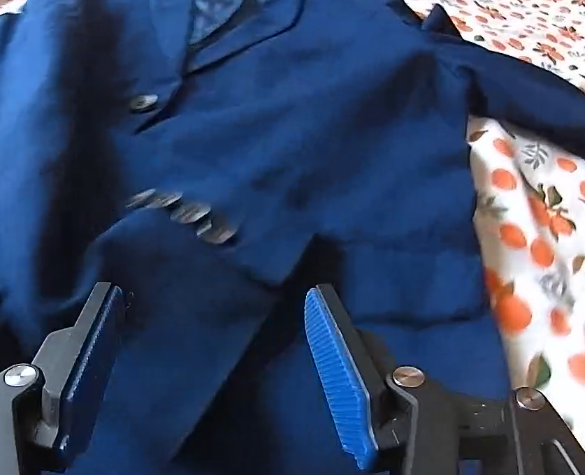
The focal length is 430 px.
(1) distance camera the spot at pixel (x=265, y=112)
In centimeters, please. No need to be exact.
Solution: About 27 cm
(2) Estimate the distance between the camera and the spot at pixel (x=496, y=33). In centimeters, please. No need to be exact.
Solution: About 44 cm
(3) Does the gap between the lens and the spot at pixel (x=136, y=262) exceed 8.9 cm? (Y/N)
Solution: Y
(4) For my depth test, please say which of the spot at pixel (x=465, y=113) and the spot at pixel (x=521, y=238) is the farther object.
Solution: The spot at pixel (x=465, y=113)
